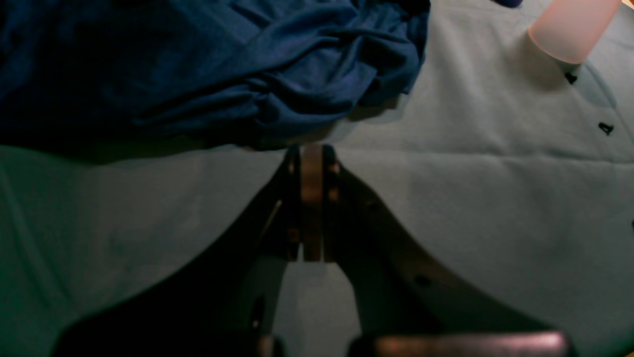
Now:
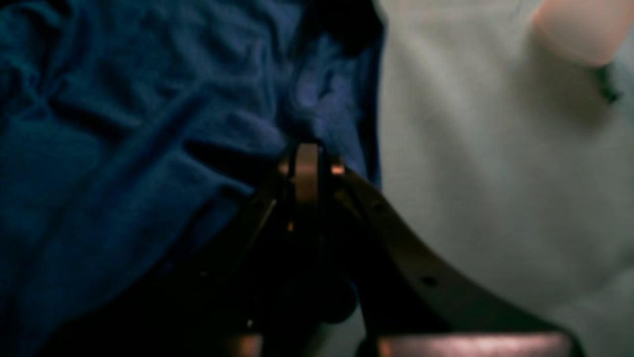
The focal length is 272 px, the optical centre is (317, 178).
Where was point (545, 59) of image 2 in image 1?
[532, 50]
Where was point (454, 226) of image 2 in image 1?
[442, 108]
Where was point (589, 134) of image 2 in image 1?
[543, 93]
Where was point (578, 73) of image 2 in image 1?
[552, 63]
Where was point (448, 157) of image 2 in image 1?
[448, 80]
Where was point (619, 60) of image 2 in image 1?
[587, 64]
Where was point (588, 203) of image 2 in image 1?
[525, 121]
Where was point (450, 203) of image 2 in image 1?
[443, 99]
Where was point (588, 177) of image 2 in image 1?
[532, 111]
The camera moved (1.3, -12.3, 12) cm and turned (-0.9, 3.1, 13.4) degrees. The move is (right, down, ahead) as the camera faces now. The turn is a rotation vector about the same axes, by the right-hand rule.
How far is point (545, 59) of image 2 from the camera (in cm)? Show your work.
Same point in image 1: (532, 50)
Lens distortion: small
With the camera's turn undone = (532, 50) rotated by (0.9, -3.1, -13.4) degrees = (477, 6)
Shift in x = 477 - 545 = -68 px
Pixels from centre = 477 - 317 = 160 px
Depth = (focal length * move right - pixels from centre * move ahead) / shift = (272 * 1.3 - 160 * 12) / (-68) = (353.6 - 1920) / (-68) = -1566.4 / (-68) = 23.0 cm
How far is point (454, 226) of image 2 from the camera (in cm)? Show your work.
Same point in image 1: (442, 108)
Lens distortion: small
With the camera's turn undone = (442, 108) rotated by (0.9, -3.1, -13.4) degrees = (406, 80)
Shift in y = 80 - 226 = -146 px
Pixels from centre = 80 - 178 = -98 px
Depth = (focal length * move down - pixels from centre * move ahead) / shift = (272 * (-12.3) - (-98) * 12) / (-146) = (-3345.6 - (-1176)) / (-146) = -2169.6 / (-146) = 14.9 cm
